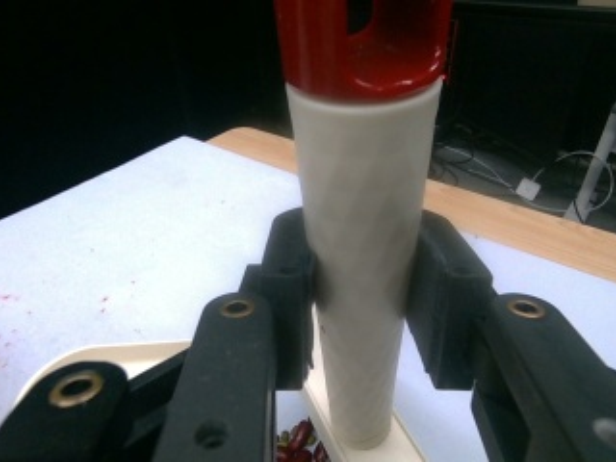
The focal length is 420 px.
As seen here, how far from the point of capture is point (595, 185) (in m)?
1.350

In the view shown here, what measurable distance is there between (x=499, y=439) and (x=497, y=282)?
26.3 cm

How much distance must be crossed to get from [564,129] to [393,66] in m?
1.656

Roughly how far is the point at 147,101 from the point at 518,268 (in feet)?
3.697

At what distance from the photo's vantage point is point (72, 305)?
31.6 cm

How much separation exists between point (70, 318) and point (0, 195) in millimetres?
828

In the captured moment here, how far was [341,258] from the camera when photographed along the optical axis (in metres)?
0.084

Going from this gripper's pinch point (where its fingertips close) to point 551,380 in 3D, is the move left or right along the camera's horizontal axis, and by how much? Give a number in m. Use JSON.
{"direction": "right", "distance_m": 0.020}

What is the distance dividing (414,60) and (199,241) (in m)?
0.328

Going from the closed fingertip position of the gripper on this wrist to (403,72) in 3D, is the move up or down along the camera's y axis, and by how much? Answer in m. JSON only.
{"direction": "up", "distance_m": 0.033}

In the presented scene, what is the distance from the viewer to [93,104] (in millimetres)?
1062

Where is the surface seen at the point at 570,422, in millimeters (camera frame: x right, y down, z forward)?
(32, 23, 49)

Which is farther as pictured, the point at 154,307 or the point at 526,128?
the point at 526,128

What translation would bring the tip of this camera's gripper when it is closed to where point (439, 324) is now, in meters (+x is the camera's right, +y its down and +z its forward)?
(0.012, 0.009, -0.033)

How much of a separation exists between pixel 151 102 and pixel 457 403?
1185 millimetres

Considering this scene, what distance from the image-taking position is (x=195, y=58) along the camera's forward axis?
4.130 feet

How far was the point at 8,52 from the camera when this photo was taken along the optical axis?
88.2 centimetres

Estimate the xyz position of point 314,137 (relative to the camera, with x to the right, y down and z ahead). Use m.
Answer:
(0.001, -0.016, 0.071)

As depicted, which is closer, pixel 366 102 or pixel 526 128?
pixel 366 102

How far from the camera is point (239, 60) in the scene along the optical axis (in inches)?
54.55

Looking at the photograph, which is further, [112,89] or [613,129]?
[613,129]

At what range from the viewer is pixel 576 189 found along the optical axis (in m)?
1.448

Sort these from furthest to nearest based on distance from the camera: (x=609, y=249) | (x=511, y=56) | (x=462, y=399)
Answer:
(x=511, y=56) → (x=609, y=249) → (x=462, y=399)

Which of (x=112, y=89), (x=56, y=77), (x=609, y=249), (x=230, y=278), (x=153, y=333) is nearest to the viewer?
(x=153, y=333)

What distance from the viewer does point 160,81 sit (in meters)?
1.198

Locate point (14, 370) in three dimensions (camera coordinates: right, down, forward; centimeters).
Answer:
(-18.8, 9.0, 27.2)

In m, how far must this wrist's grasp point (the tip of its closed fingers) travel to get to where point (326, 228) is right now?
0.033
